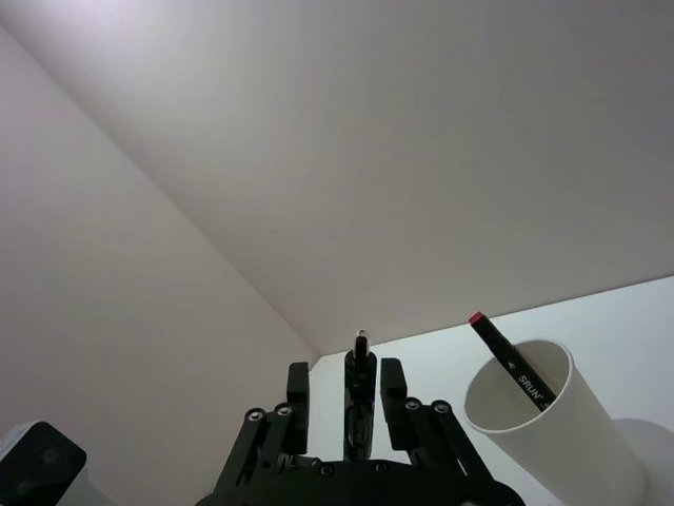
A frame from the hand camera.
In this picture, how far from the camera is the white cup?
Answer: 10.5 in
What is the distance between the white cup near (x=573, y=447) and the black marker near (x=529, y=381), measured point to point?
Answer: 2.3 in
